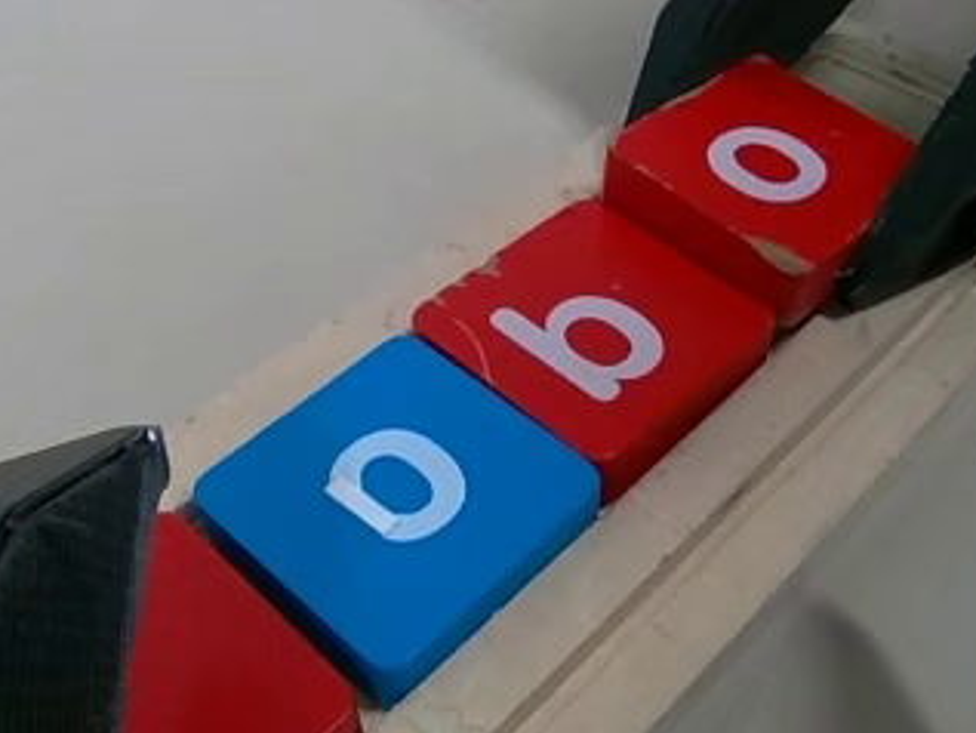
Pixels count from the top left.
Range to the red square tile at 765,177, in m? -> 0.146 m
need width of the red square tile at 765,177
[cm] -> 3.1 cm
